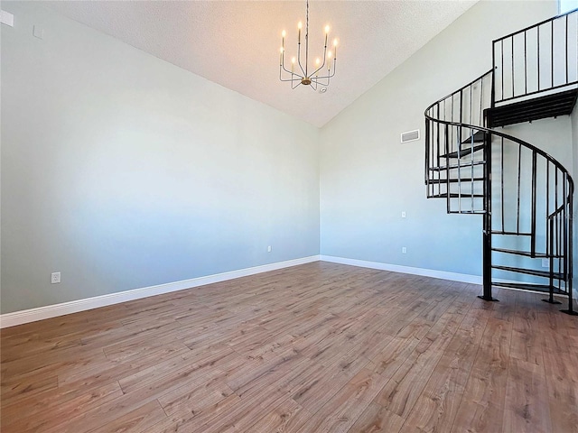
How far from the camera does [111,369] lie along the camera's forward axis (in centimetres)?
186

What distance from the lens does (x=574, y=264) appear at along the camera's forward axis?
10.6ft

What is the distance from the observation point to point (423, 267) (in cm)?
461

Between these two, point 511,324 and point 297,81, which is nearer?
point 511,324

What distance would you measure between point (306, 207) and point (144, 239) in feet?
11.4

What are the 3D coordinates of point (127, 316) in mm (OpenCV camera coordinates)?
(-1826, 1131, 2865)

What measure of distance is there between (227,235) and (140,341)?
7.58 ft

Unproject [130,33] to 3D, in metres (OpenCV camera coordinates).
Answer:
(-2.02, -2.33, 3.22)

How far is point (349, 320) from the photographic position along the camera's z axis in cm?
266

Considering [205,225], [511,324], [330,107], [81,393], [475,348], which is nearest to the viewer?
[81,393]

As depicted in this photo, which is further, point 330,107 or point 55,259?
point 330,107

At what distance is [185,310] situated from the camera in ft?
9.89

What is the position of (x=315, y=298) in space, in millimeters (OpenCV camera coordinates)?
(359, 1102, 3410)

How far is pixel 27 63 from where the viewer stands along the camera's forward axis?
2.72 m

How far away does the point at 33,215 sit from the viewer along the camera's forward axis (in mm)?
2744

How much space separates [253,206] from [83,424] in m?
3.76

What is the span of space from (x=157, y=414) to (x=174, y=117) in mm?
3643

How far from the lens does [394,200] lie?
4973mm

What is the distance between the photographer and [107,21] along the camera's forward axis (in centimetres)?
304

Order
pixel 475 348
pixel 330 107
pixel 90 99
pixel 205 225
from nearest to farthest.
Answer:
1. pixel 475 348
2. pixel 90 99
3. pixel 205 225
4. pixel 330 107

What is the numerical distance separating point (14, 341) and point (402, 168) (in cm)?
570

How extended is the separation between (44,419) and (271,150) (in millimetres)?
4663

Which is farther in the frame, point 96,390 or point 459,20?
point 459,20
